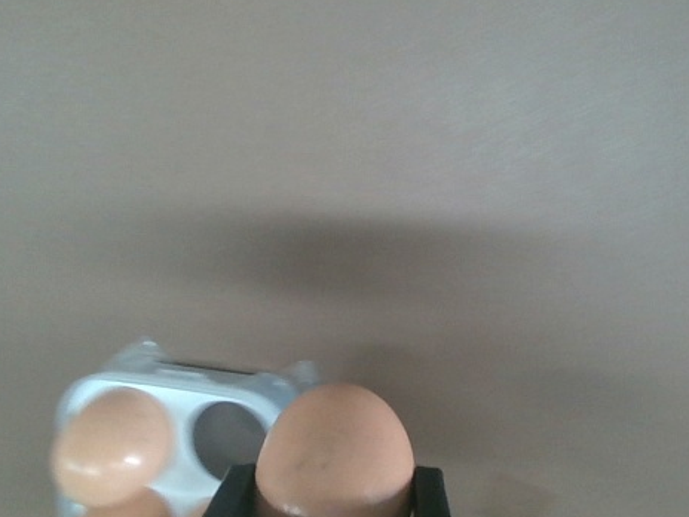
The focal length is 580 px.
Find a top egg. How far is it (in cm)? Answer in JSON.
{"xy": [113, 449], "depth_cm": 22.4}
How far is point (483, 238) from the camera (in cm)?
24.2
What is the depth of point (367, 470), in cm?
14.5
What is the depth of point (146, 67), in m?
0.25
